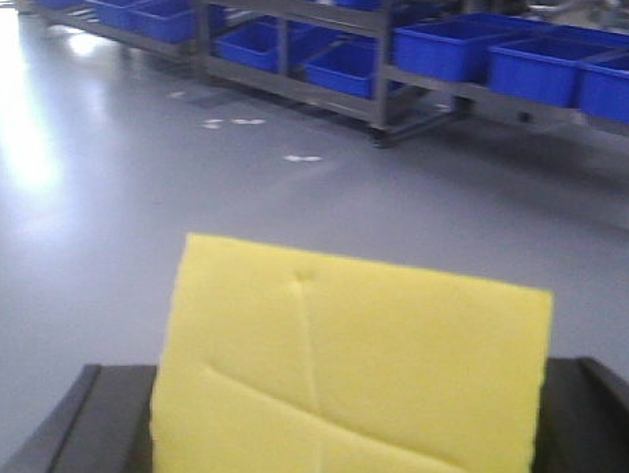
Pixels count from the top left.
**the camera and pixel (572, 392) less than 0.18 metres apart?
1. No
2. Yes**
2

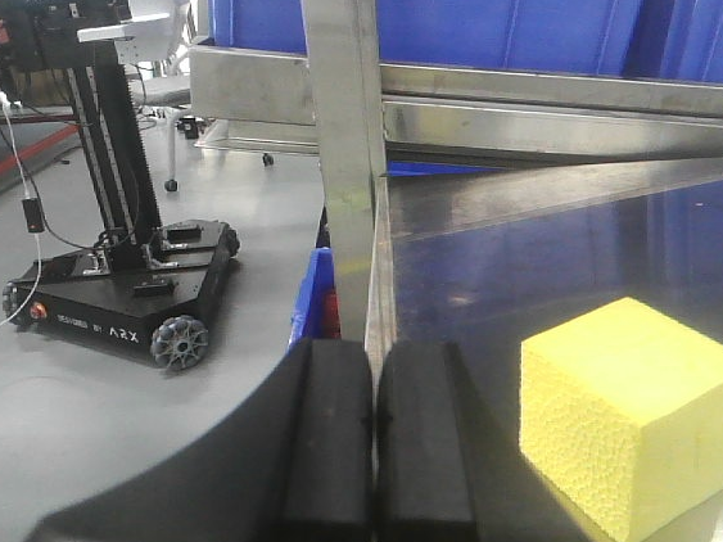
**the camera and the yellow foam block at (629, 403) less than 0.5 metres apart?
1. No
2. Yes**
2

